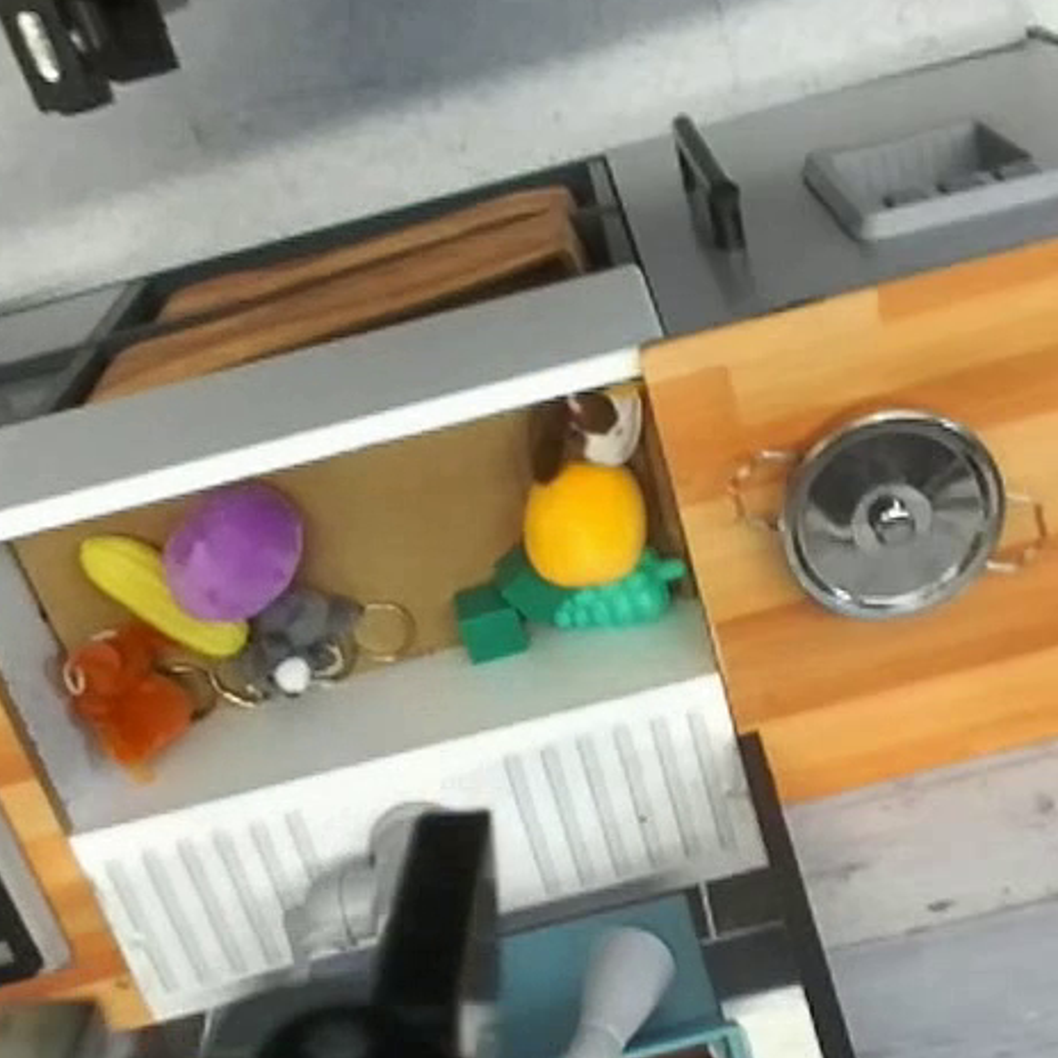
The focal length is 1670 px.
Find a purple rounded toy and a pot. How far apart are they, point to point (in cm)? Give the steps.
Purple rounded toy: at (233, 543), depth ≈ 80.8 cm
Pot: at (892, 521), depth ≈ 73.0 cm
Difference across the image ≈ 30.9 cm
Depth difference = 80.8 - 73.0 = 7.8 cm
Straight-line distance = sqrt(difference across the image^2 + depth difference^2) = sqrt(30.9^2 + 7.8^2) = 31.9 cm
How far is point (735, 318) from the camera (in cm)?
73.5
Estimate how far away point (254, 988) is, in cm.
86.6
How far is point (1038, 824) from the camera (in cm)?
77.0
